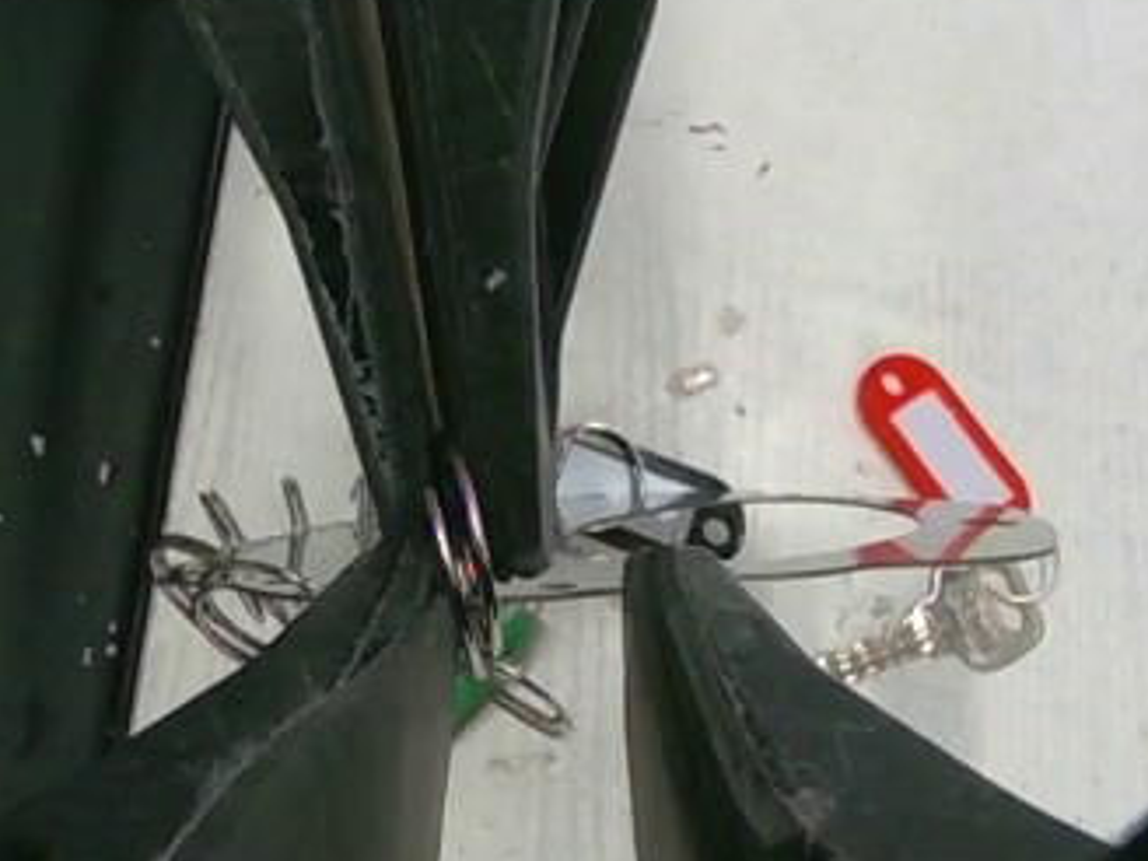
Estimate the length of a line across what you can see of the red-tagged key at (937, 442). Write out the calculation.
True size ≈ 3.9 cm
Edge pixels: (876, 364), (984, 502)
Size in pixels = sqrt((984 - 876)^2 + (502 - 364)^2) = 175 px
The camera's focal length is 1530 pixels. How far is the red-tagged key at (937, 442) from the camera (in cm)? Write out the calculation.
Depth = focal length * true size / size in pixels = 1530 * 3.9 / 175 = 34.1 cm
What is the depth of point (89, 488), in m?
0.313
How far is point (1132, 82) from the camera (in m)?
0.377
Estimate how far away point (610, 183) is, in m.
0.350
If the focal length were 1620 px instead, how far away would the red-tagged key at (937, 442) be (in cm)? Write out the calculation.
Depth = focal length * true size / size in pixels = 1620 * 3.9 / 175 = 36.1 cm
